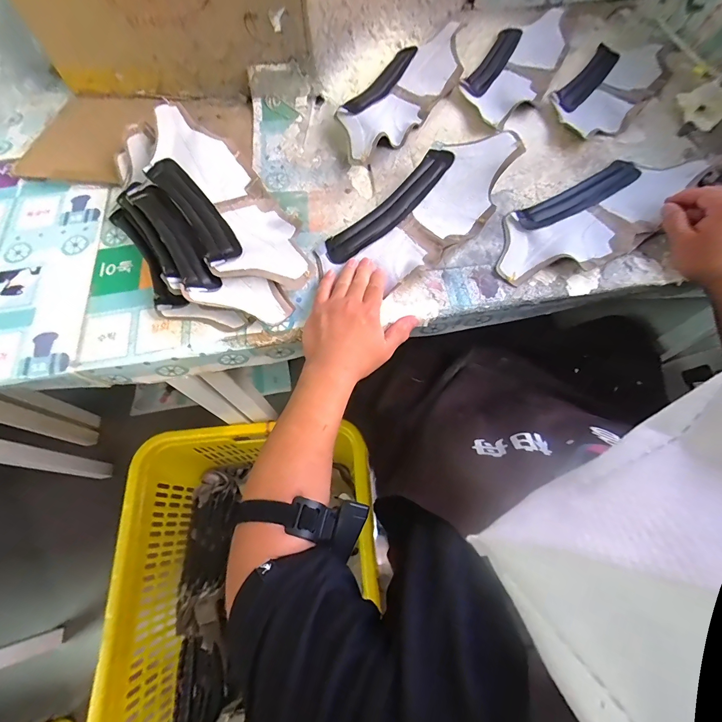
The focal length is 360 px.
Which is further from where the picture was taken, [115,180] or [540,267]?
[115,180]

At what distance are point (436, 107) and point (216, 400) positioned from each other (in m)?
0.671

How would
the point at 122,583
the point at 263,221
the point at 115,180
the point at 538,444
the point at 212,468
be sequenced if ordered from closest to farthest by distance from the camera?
the point at 538,444 < the point at 263,221 < the point at 115,180 < the point at 122,583 < the point at 212,468

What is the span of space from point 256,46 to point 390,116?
10.34 inches

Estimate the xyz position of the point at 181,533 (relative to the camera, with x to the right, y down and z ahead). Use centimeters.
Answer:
(-45.0, 43.2, 89.4)

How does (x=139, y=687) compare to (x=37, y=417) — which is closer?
(x=139, y=687)

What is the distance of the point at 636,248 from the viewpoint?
0.487 metres

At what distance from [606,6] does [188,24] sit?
2.665 ft

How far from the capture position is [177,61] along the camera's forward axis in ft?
2.145

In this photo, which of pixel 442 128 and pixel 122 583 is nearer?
pixel 442 128

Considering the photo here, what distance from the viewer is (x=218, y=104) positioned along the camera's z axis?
0.677 m

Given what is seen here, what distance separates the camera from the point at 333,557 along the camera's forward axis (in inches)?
13.39

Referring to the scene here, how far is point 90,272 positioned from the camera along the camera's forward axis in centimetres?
52.5

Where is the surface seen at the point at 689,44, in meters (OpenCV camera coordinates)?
(0.598, -0.576, 0.648)

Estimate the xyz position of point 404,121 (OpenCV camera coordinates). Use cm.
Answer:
(7.6, -42.2, 62.8)

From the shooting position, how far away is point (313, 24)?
23.44 inches

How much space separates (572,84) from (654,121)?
0.147m

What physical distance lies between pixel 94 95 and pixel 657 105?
1.038 m

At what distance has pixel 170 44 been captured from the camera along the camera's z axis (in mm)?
634

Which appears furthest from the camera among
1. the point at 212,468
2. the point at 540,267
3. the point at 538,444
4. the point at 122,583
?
the point at 212,468

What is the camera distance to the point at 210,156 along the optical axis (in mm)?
553

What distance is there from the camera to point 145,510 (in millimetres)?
765

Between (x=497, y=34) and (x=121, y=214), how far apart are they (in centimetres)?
81.4
